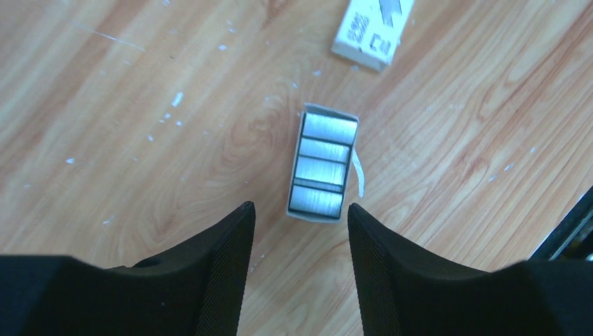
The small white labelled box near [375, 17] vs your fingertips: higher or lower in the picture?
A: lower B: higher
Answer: B
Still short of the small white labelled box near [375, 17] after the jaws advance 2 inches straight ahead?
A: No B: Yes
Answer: B
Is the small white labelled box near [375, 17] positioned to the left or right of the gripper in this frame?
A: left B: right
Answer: B
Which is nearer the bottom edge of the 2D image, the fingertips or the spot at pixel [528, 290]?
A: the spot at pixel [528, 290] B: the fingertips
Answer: A
